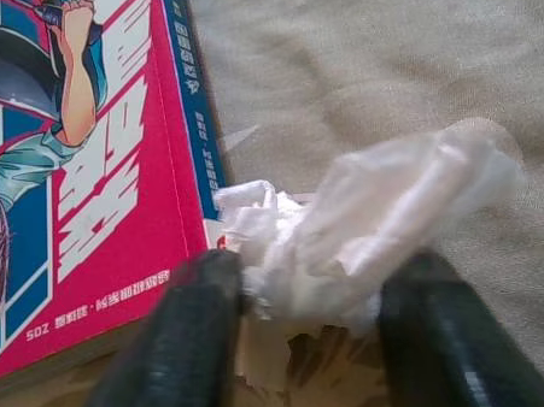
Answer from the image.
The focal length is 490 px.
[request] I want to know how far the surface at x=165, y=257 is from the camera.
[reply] ~12.2 centimeters.
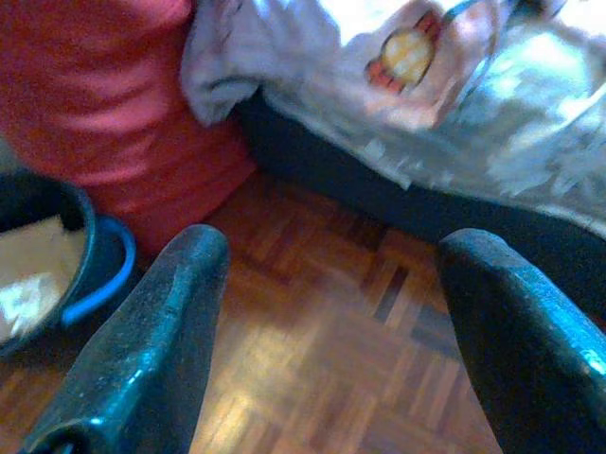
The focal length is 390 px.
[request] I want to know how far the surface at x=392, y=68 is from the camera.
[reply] ~50.1 centimeters.
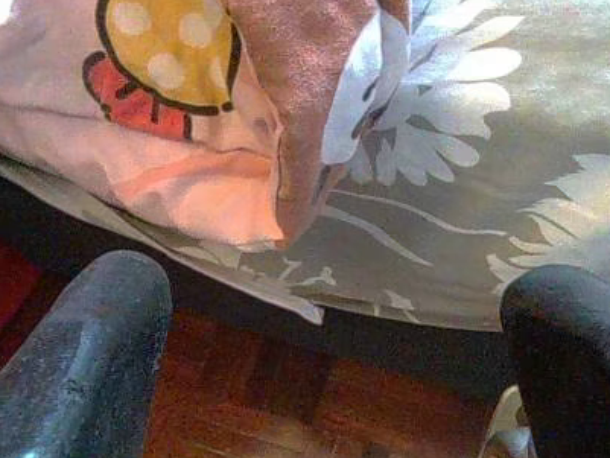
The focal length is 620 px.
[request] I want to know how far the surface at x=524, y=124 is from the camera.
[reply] ~24.4 centimeters.
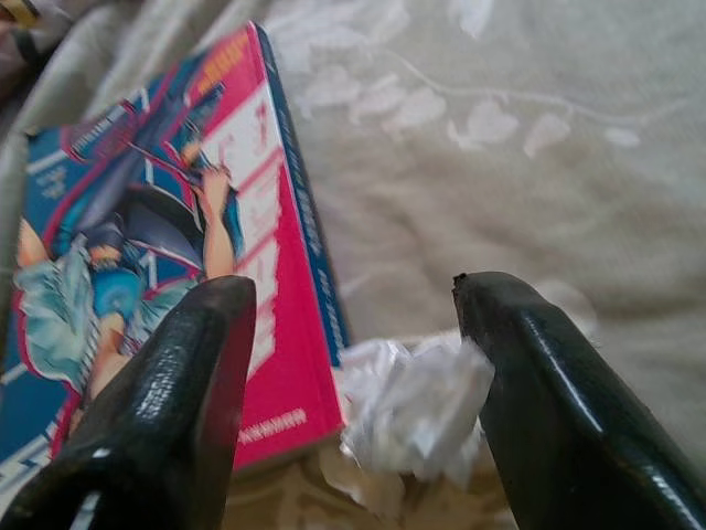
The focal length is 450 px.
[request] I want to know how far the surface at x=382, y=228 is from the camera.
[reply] ~17.0 centimeters.
